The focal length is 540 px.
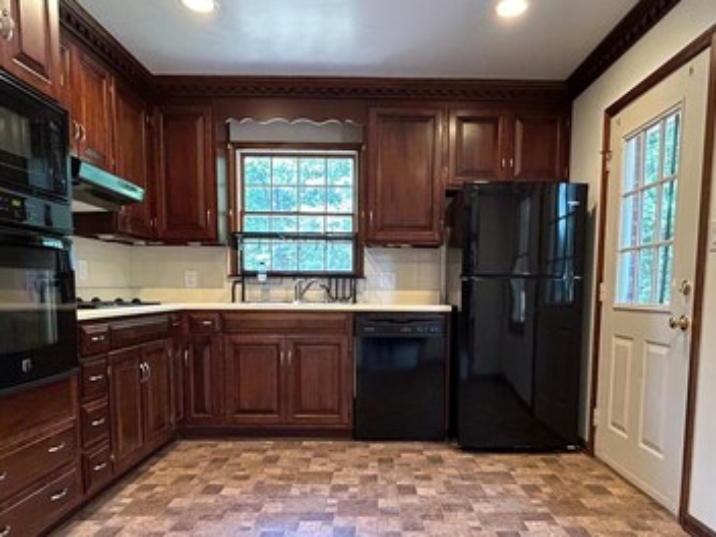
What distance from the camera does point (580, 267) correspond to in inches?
131

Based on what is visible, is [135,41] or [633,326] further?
[135,41]

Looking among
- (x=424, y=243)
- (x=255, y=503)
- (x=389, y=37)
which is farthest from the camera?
(x=424, y=243)

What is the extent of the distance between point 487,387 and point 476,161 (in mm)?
1594

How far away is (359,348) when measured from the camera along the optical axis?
11.6ft

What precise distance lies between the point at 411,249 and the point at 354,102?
1.09 meters

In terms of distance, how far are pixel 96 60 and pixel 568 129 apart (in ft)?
9.81

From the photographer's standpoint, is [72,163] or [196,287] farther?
[196,287]

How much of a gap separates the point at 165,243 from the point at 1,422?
2.26 meters

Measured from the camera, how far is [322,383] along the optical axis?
3.56 metres

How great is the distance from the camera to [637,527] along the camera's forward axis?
7.07 ft

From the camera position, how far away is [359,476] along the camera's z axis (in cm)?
284

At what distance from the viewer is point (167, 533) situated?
2177mm

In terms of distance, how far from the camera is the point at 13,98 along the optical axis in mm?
2002

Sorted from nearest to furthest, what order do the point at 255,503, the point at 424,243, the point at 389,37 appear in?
the point at 255,503 < the point at 389,37 < the point at 424,243

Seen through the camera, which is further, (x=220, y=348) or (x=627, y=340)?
(x=220, y=348)

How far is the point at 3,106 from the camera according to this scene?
6.41 ft

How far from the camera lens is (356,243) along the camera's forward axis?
414 centimetres

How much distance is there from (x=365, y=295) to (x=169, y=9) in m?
2.12

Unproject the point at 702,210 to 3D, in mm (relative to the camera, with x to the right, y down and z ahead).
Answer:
(1430, -226, 2227)

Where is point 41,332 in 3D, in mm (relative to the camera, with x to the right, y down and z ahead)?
(-1159, 252, 2052)

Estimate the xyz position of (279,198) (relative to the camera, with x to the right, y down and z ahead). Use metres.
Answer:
(-0.57, -0.49, 4.19)

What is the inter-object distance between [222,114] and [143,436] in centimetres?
224
